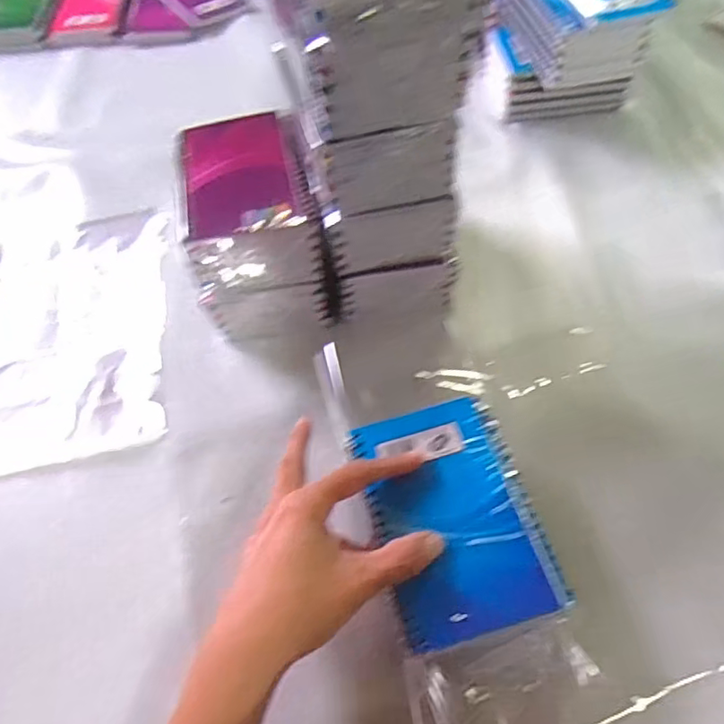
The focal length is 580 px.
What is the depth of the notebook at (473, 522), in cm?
33.0
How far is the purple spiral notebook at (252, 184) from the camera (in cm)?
42.0
